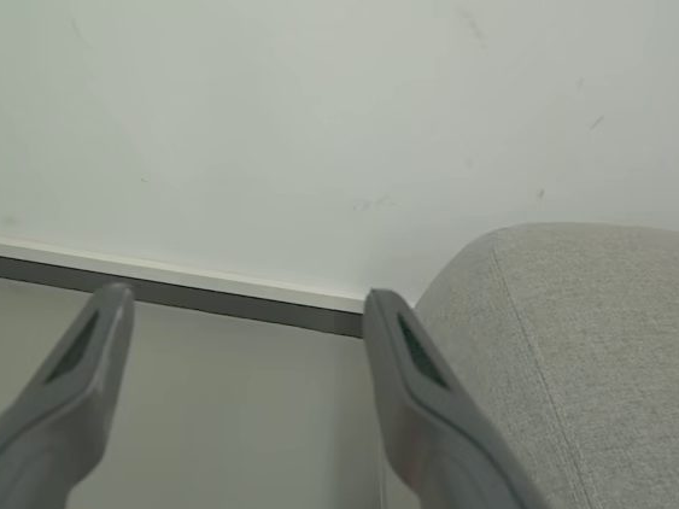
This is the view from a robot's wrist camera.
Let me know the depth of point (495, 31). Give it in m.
About 0.637 metres.

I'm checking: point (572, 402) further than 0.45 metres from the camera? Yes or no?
No

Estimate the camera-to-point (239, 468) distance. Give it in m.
The depth is 0.634 metres.

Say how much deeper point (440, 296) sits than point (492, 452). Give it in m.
Around 0.404 metres, I think.

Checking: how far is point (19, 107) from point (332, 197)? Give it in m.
roughly 0.405 metres

